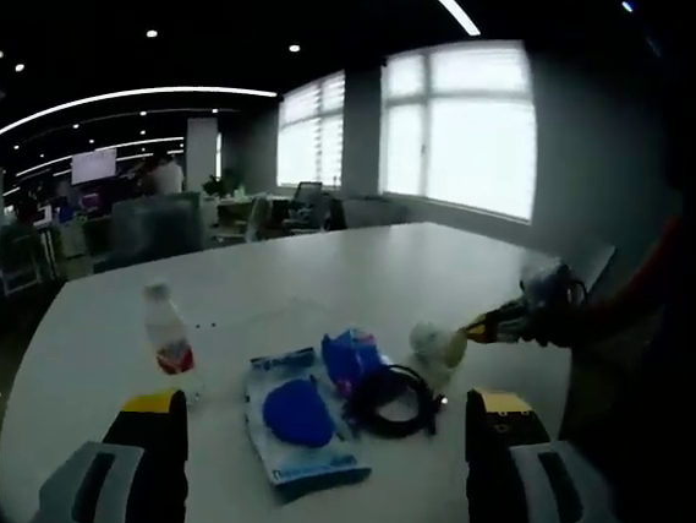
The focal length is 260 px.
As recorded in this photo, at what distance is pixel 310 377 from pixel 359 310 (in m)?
0.22

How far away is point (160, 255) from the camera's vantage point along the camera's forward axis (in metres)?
0.94

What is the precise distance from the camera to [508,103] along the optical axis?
1368mm

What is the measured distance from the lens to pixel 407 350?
420mm

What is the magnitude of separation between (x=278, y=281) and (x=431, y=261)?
0.48 m

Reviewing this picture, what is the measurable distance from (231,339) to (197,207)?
0.86 m

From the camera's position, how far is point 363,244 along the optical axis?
0.99 metres

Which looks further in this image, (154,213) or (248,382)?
(154,213)

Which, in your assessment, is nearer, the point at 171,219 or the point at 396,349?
the point at 396,349

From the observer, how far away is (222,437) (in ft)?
0.80

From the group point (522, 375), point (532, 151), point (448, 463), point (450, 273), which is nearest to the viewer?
point (448, 463)

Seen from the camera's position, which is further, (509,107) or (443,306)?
(509,107)

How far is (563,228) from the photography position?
130.0 cm

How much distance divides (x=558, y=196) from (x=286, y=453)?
1944 millimetres

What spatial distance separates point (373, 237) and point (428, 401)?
0.84 meters

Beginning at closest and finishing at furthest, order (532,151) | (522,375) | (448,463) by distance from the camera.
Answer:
(448,463) → (522,375) → (532,151)

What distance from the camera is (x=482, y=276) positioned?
2.370ft

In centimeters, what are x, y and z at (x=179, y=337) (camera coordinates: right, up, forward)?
(-20.7, -9.2, 26.0)

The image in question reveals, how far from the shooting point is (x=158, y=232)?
92.9cm

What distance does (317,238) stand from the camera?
3.461ft

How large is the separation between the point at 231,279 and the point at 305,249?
12.42 inches

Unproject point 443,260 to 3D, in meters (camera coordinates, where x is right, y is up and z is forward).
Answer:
(0.324, 0.005, 0.842)

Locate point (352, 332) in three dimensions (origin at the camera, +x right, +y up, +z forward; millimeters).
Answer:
(9, -126, 451)
